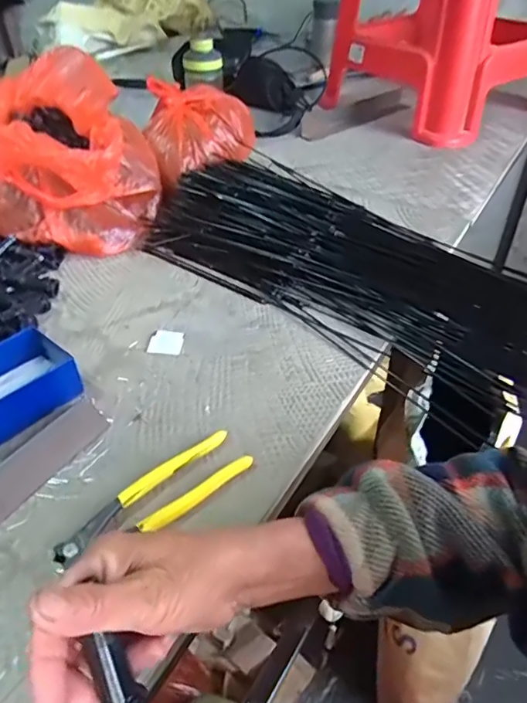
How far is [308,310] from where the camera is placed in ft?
1.998

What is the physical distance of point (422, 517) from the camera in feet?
0.998

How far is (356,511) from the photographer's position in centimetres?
30.5

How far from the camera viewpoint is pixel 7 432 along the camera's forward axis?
46.1cm

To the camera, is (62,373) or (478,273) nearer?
(62,373)

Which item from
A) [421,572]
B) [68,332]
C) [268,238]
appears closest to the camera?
[421,572]

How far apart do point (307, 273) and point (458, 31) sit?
1012mm

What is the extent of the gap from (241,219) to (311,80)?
892 mm

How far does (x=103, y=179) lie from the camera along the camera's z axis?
2.277 feet

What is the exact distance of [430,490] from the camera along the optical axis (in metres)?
0.311

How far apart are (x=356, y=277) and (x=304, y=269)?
0.223 feet

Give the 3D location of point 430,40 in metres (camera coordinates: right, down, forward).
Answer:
(0.459, -0.857, 1.400)

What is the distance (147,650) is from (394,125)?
3.901ft

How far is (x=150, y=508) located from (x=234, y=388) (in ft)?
0.495

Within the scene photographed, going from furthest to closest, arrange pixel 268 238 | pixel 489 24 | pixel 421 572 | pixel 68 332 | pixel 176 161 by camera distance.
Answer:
pixel 489 24, pixel 176 161, pixel 268 238, pixel 68 332, pixel 421 572

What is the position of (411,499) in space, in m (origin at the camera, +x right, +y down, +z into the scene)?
(0.090, 0.090, 0.310)

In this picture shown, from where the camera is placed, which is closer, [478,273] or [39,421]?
[39,421]

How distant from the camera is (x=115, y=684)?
0.239 m

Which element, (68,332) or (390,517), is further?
(68,332)

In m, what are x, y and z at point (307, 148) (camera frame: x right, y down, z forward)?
(0.087, -0.405, 1.015)

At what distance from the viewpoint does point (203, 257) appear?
700 mm

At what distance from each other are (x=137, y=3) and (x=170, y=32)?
0.656ft

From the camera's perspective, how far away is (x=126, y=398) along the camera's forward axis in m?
0.512
